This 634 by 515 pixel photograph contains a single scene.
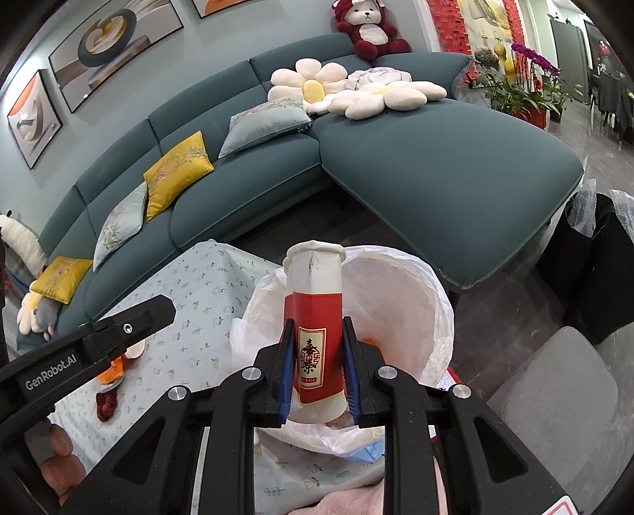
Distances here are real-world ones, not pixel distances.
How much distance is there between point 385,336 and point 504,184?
421 mm

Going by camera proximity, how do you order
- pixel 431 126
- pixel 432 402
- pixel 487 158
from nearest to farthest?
pixel 432 402 < pixel 487 158 < pixel 431 126

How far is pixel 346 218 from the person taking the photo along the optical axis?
1131 mm

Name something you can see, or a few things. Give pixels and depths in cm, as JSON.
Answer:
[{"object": "flattened red-and-white cup", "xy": [314, 317], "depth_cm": 10.0}]

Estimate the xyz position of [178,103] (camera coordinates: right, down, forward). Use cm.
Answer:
(-84.2, -97.4, 105.4)

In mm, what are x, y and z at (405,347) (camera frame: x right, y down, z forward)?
(140, 130, 365)

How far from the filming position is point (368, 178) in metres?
0.626

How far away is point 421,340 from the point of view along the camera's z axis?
30.1cm

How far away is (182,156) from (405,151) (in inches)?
40.38

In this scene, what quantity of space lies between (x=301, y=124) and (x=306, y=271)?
39.10 inches

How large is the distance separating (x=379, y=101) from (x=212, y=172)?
2.496 feet

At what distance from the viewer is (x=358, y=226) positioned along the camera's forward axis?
1.068 m

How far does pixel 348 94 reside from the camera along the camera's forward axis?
886 millimetres

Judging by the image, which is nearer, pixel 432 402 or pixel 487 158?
pixel 432 402

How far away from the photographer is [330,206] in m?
1.222

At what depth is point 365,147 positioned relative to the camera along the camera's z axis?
0.669 metres

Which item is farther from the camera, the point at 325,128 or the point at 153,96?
the point at 153,96

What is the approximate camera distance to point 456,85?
2.772ft
